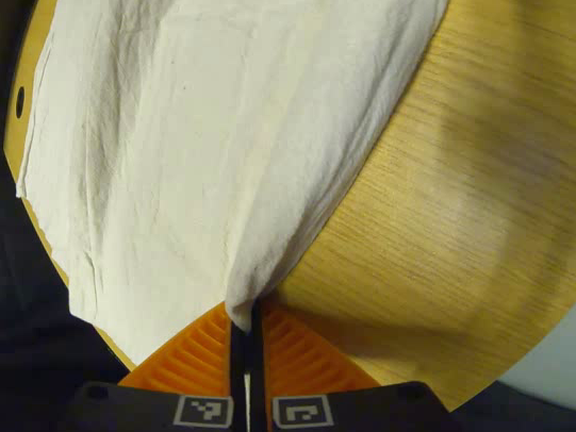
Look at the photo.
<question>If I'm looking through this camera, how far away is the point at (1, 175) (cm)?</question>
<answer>Along the camera's viewing axis, the point at (1, 175) is 50.8 centimetres out.</answer>
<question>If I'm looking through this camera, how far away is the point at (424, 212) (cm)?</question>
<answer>Along the camera's viewing axis, the point at (424, 212) is 9.9 centimetres out.</answer>
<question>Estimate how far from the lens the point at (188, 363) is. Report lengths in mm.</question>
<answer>Seen from the camera, the point at (188, 363) lies at a depth of 92 millimetres.</answer>
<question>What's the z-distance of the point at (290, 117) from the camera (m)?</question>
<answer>From where the picture was taken, the point at (290, 117) is about 0.110 metres away.</answer>
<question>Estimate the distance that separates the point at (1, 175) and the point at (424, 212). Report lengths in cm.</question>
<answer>The 3D distance between the point at (1, 175) and the point at (424, 212) comes to 74.5 centimetres.</answer>
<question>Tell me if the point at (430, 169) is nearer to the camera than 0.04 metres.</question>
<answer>no</answer>
